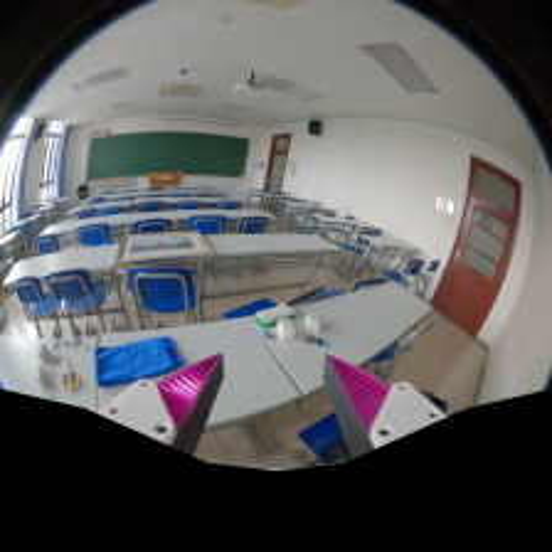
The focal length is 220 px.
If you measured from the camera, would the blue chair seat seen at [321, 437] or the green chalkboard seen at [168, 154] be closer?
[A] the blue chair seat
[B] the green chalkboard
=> A
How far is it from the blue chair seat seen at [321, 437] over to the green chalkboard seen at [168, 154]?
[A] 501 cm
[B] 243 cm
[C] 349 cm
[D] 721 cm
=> D
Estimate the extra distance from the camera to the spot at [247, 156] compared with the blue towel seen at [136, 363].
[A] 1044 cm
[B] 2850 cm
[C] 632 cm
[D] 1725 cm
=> C
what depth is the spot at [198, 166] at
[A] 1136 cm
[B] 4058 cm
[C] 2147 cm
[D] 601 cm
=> D
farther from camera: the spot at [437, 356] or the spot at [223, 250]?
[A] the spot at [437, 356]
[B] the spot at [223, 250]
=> A
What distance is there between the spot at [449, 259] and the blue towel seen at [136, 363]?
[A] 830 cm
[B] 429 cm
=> B
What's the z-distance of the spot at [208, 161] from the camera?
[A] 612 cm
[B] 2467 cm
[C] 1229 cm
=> A
